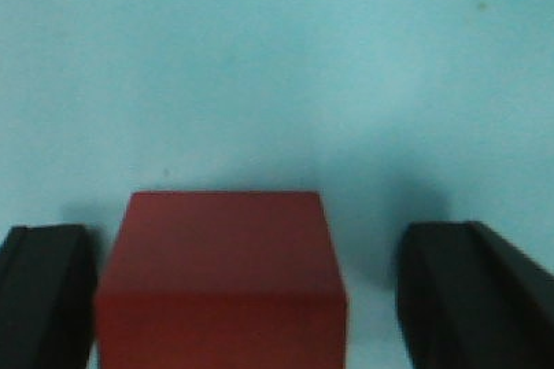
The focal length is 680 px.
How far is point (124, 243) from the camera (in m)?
0.111
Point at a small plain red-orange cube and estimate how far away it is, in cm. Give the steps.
Pixel: (218, 318)
Edges: (96, 315), (347, 315)
Size in the image = 347 − 96 = 251 px
Real size ≈ 3.5 cm
Distance = focal length × real size ÷ size in the image = 680 × 3.5 ÷ 251 = 9.5 cm
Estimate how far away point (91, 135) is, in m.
0.129
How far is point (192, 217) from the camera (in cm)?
12.2
